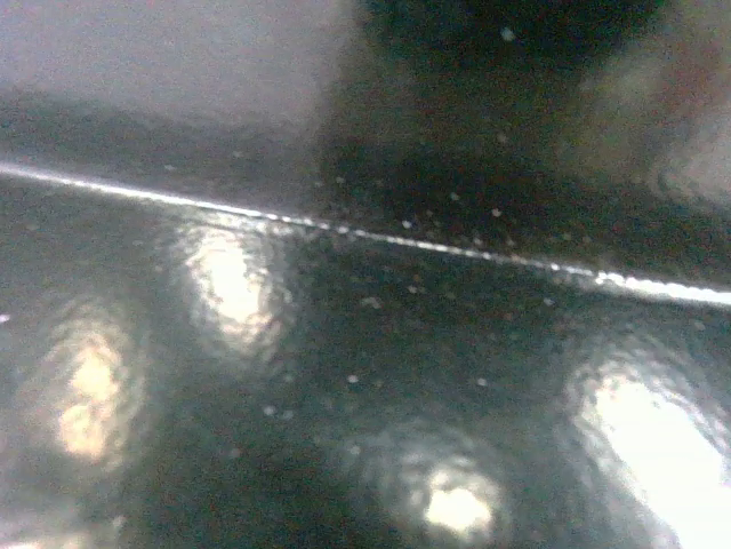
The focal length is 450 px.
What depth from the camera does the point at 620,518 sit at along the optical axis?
3.0cm

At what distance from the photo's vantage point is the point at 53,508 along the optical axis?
0.03 meters

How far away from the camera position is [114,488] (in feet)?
0.10

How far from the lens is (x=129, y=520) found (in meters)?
0.03

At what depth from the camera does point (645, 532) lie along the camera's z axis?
2.9cm
